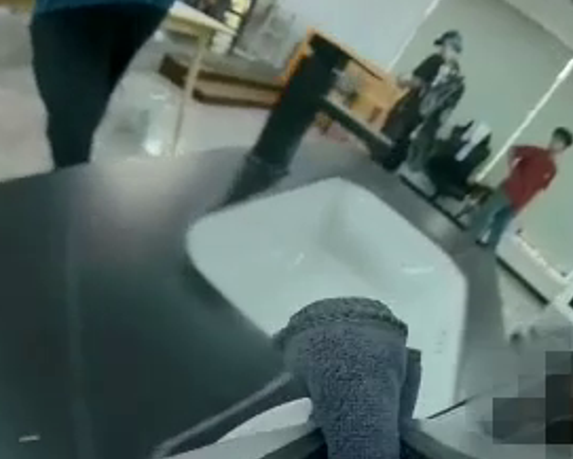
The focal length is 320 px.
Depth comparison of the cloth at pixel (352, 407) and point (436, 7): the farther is point (436, 7).
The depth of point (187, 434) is 0.15 m.
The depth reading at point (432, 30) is 3.53 m.
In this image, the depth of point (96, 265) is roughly 0.21 m.
